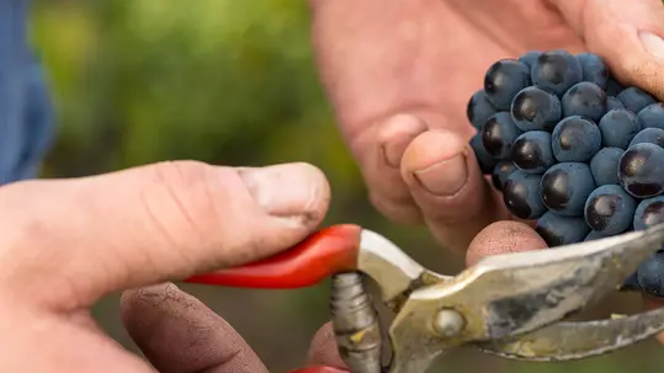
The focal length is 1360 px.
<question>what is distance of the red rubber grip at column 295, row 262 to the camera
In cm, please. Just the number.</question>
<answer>39.2</answer>
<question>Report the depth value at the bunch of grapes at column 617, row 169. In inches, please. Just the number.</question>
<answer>17.4</answer>
